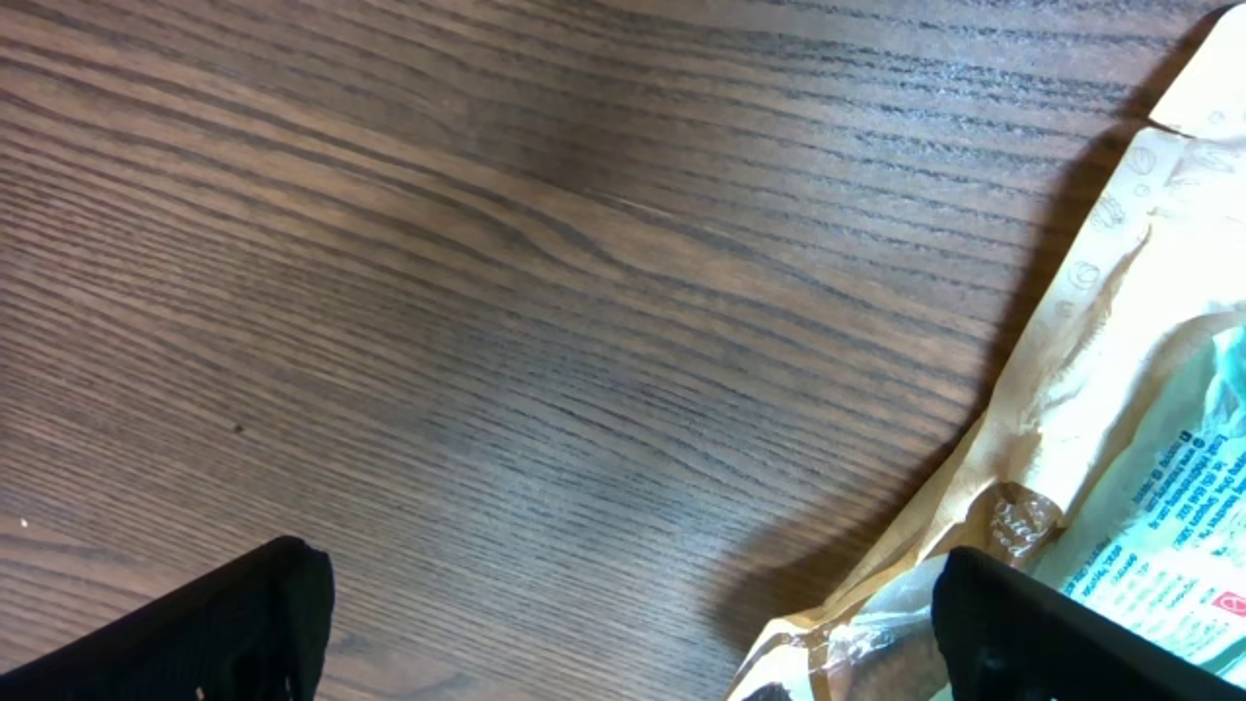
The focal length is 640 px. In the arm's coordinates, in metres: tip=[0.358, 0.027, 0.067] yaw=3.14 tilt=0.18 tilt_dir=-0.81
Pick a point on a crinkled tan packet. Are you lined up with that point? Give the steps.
Crinkled tan packet: at (1143, 295)
Where the gripper would land: (658, 392)
Gap right in the picture ≈ 0.107 m
Gap up in the picture ≈ 0.031 m
Picture right, in the arm's axes = (cos(yaw), sin(yaw)) = (cos(3.14), sin(3.14)) = (-1.000, 0.002)
Picture up, in the arm's axes = (-sin(yaw), cos(yaw)) = (-0.002, -1.000)
Move = gap right × picture right + gap up × picture up = 0.107 × (-1.000, 0.002) + 0.031 × (-0.002, -1.000) = (-0.107, -0.031) m
Target = tip + move = (0.358, 0.027) + (-0.107, -0.031) = (0.251, -0.004) m
Distance to move = √((-0.107)² + (-0.031)²) = 0.111 m
Lined up (within 0.02 m)? 0.111 ≥ 0.02, so no
